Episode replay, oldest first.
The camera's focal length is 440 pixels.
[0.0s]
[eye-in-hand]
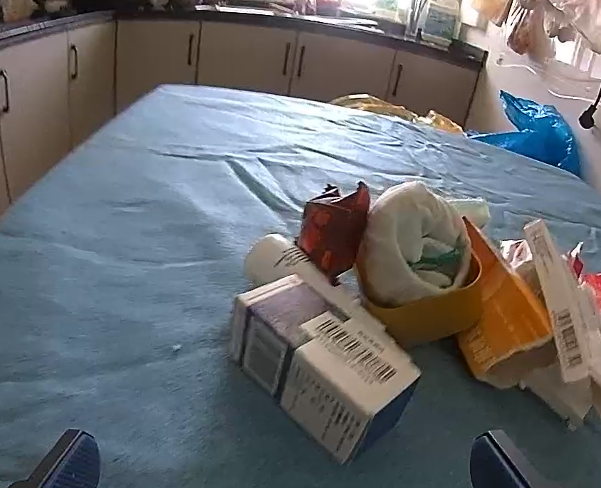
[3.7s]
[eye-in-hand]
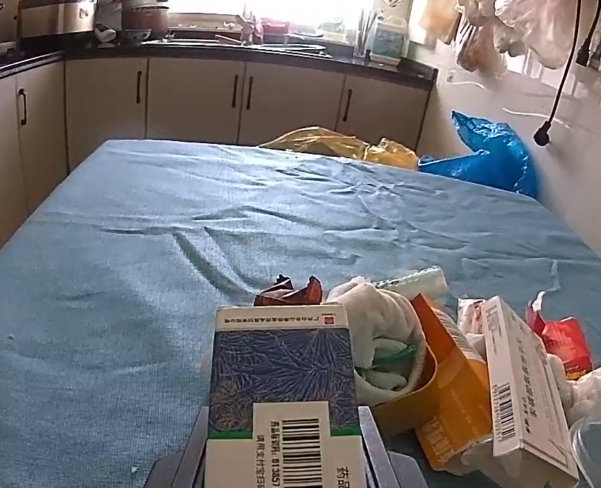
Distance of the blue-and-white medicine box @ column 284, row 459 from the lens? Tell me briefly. 8.8 centimeters or so.
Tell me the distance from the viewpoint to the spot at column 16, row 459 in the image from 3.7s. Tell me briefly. About 15.6 centimeters.
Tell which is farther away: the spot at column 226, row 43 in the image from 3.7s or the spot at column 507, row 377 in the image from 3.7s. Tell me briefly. The spot at column 226, row 43 in the image from 3.7s is the more distant one.
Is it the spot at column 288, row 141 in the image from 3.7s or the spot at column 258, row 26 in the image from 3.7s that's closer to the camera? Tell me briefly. I'd say the spot at column 288, row 141 in the image from 3.7s.
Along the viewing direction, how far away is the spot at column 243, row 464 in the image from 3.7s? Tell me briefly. The spot at column 243, row 464 in the image from 3.7s sits about 8.7 centimeters away.
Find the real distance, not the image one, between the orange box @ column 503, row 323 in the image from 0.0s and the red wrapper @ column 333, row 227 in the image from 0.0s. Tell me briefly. I get 10.1 centimeters.
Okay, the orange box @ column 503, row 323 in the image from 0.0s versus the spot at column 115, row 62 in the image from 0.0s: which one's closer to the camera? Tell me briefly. It's the orange box @ column 503, row 323 in the image from 0.0s.
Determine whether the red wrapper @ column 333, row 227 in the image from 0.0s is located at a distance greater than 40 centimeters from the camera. Nope.
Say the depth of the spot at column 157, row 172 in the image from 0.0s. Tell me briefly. Estimated at 34.7 centimeters.
